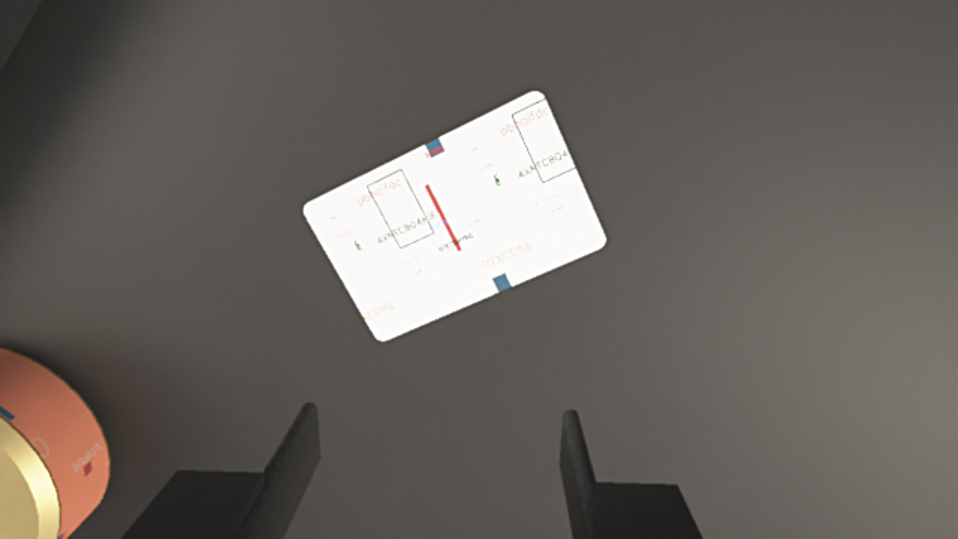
As viewed from the wrist camera, by how much is the spot at (596,436) above or below the gripper's line? Round it.
6 cm down
Side offset from my fingertips to the spot at (645,404)? Round it.
7 cm to the right
Which way to the spot at (714,54) from the tool tip, left or right?
right
